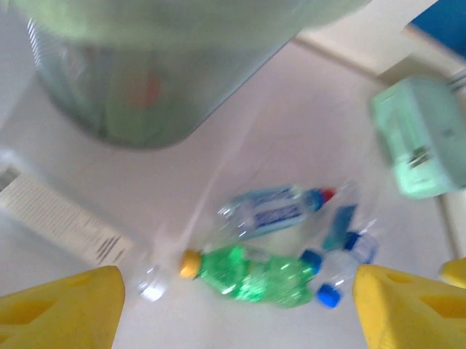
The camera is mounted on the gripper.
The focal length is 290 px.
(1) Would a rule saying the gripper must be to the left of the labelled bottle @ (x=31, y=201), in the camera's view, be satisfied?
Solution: no
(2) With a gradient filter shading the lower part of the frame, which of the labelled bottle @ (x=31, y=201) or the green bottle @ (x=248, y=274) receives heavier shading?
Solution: the green bottle
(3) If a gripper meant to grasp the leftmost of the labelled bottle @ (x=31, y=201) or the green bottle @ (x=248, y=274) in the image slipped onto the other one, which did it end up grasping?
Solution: the green bottle
